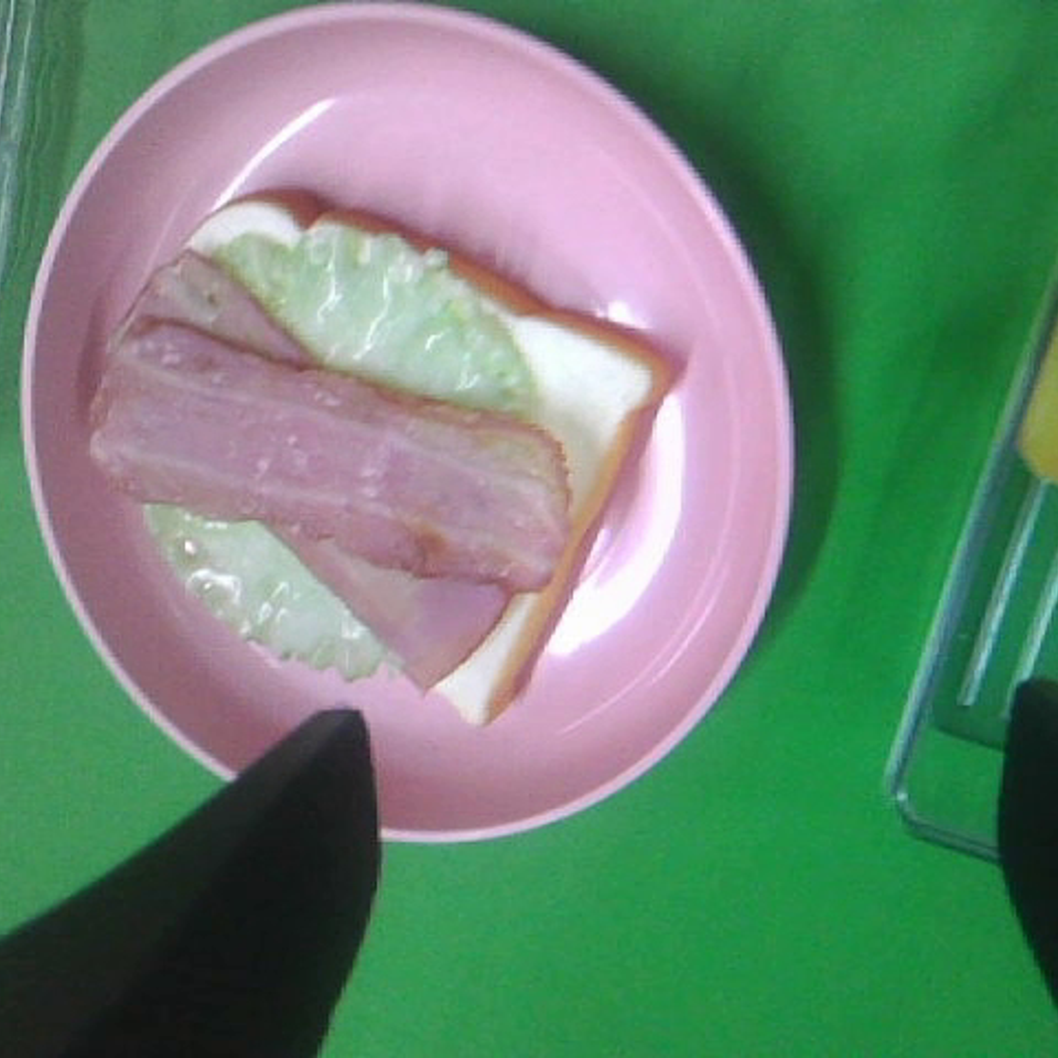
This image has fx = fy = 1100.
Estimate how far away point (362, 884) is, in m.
0.115
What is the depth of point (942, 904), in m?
0.302
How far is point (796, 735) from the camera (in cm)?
30.1
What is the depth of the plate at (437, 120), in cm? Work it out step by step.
Real size: about 20.4 cm
Opposite edges: (38, 276), (779, 559)
Apparent size = sqrt((779 - 38)^2 + (559 - 276)^2) = 793 px
Depth = focal length * real size / apparent size = 1100 * 20.4 / 793 = 28.3 cm
